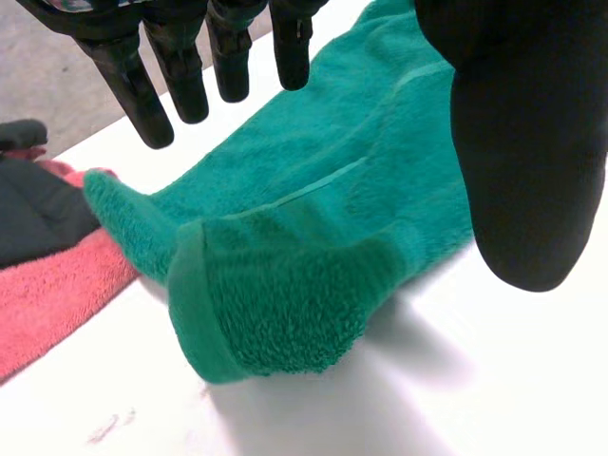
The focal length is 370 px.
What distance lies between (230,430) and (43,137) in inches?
14.32

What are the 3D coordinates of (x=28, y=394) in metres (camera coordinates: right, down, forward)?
(-0.155, 0.091, 0.206)

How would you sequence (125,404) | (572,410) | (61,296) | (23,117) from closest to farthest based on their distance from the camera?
1. (572,410)
2. (125,404)
3. (61,296)
4. (23,117)

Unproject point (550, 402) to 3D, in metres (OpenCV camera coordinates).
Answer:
(0.100, 0.070, 0.151)

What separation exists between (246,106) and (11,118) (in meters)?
0.399

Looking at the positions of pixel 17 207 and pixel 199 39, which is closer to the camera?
pixel 17 207

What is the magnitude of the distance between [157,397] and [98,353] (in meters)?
0.055

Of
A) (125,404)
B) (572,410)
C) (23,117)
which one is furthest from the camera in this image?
(23,117)

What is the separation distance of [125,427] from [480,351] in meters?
0.172

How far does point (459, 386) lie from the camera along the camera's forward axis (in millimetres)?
162

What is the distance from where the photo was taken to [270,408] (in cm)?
17.1

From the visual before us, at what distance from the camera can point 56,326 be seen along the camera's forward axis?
234mm

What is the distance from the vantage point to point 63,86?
1.901ft

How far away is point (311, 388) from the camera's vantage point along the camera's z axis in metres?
0.174

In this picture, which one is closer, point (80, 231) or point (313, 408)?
point (313, 408)

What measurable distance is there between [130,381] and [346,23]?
0.543 meters

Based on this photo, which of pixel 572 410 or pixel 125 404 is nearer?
pixel 572 410

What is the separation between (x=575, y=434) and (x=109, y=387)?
215 millimetres

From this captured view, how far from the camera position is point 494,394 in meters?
0.157

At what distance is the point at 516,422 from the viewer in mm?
149

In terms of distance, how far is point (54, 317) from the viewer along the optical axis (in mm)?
237

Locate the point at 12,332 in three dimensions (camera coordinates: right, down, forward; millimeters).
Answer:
(-181, 62, 229)

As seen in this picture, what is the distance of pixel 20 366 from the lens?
21.9 cm
